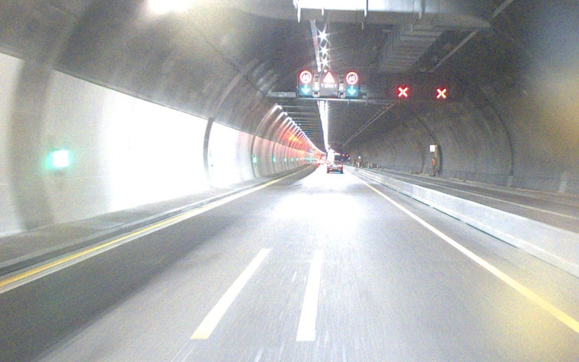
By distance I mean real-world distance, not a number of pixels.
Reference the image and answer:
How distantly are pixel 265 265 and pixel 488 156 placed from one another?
4208 cm

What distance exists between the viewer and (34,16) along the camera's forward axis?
1321 cm

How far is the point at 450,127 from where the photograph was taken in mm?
60391

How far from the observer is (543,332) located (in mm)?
6543

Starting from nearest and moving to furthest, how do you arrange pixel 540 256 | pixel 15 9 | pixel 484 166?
pixel 540 256, pixel 15 9, pixel 484 166

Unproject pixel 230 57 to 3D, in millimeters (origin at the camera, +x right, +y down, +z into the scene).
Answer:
(-2341, -4706, 29450)

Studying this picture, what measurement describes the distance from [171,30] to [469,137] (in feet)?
127

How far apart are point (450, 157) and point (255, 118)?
2393cm

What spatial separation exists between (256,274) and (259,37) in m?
21.3

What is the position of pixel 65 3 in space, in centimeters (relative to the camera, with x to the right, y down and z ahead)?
(-419, -319, 1406)

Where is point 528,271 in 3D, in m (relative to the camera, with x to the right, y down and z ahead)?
(3.37, 1.22, 10.13)

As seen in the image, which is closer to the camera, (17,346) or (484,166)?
(17,346)

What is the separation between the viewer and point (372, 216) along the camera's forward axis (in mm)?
19676

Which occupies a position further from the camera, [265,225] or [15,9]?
[265,225]

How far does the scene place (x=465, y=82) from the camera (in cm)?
4418

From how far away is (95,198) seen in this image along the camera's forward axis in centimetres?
1790

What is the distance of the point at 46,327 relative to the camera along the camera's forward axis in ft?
22.6

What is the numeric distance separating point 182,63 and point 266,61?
41.5ft

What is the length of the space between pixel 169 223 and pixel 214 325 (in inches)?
428

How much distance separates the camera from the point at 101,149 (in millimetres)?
18890

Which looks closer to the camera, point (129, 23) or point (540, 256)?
point (540, 256)

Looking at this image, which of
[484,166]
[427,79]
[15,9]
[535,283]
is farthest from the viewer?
[484,166]

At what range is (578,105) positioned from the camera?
29.9 metres
